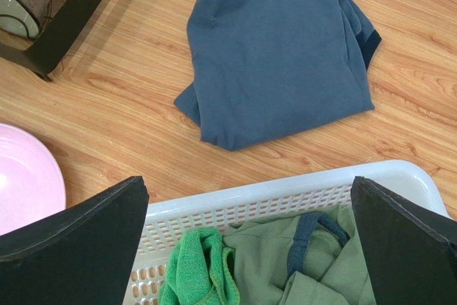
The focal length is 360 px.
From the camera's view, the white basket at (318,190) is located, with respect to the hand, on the right.
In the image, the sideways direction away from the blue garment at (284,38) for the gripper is left.
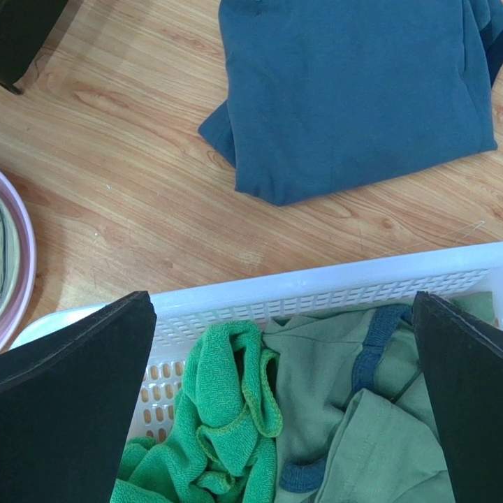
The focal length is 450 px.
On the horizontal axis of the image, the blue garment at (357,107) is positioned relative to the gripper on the right.
